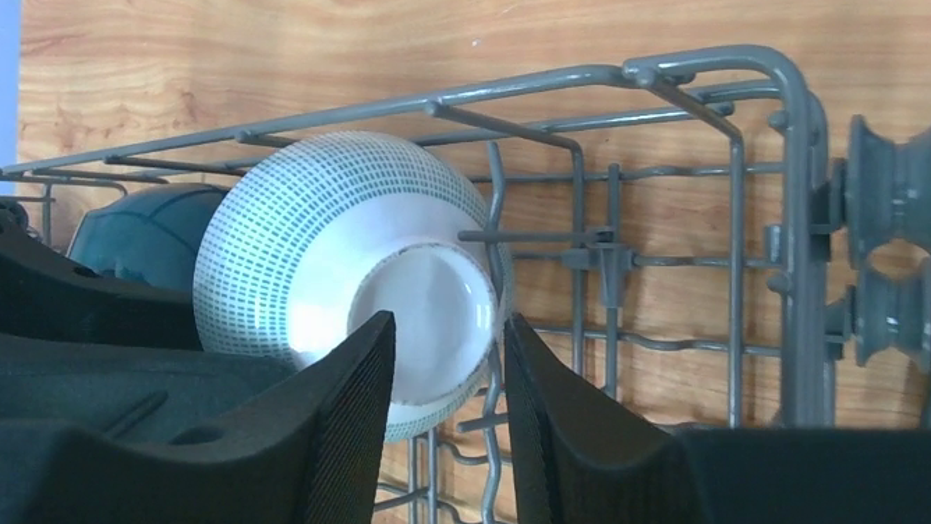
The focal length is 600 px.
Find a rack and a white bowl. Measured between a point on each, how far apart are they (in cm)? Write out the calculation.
Rack: pixel (885, 194), depth ≈ 10.5 cm
White bowl: pixel (332, 245), depth ≈ 16.9 cm
Offset across the image ≈ 11.3 cm
Depth offset = 16.9 - 10.5 = 6.4 cm
Total distance = √(offset across the image² + depth offset²) = √(11.3² + 6.4²) = 13.0 cm
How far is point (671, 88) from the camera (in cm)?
13.3
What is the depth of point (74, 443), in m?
0.034
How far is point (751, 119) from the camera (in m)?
0.198
